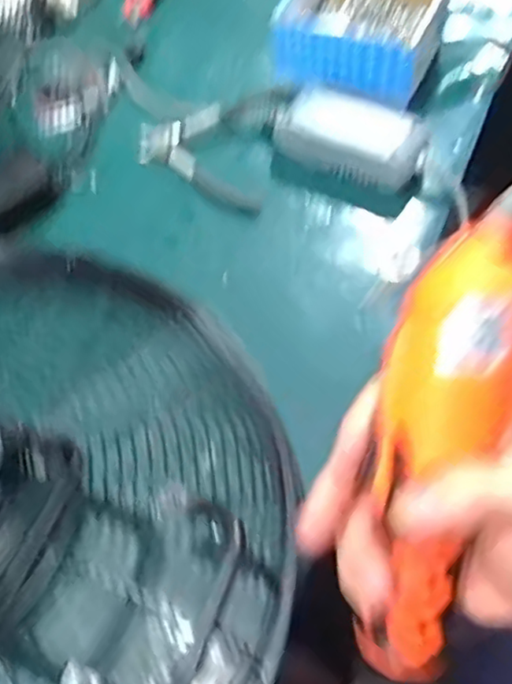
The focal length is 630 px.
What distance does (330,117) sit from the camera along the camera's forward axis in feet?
1.816

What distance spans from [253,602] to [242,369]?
0.505ft

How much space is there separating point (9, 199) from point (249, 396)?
298 millimetres

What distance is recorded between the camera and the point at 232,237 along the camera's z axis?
53.3 centimetres

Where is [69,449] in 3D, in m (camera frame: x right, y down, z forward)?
(-0.133, 0.077, 0.434)

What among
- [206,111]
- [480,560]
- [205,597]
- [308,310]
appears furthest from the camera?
[206,111]

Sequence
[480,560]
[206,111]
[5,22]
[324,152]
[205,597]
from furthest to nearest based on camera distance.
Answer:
[5,22], [206,111], [324,152], [205,597], [480,560]

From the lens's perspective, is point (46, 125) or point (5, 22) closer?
point (46, 125)

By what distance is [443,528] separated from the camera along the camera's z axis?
0.792 ft

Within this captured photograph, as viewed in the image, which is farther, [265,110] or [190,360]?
[265,110]

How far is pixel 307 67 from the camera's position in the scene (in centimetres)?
59.5

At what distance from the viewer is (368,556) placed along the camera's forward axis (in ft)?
0.890

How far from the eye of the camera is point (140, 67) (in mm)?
652

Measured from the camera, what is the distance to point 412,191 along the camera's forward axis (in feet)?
1.775

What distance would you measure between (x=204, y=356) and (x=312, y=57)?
311 mm

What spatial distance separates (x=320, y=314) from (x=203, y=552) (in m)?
0.194

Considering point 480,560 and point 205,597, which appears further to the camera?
point 205,597

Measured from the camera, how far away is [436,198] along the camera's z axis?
544mm

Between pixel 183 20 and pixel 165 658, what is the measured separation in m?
0.622

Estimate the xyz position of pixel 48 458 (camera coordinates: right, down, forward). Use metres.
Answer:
(-0.148, 0.083, 0.429)

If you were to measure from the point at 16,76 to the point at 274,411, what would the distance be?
491 mm

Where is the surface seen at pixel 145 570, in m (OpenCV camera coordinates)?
(-0.072, 0.148, 0.396)

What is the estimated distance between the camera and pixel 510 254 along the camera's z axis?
24.4cm
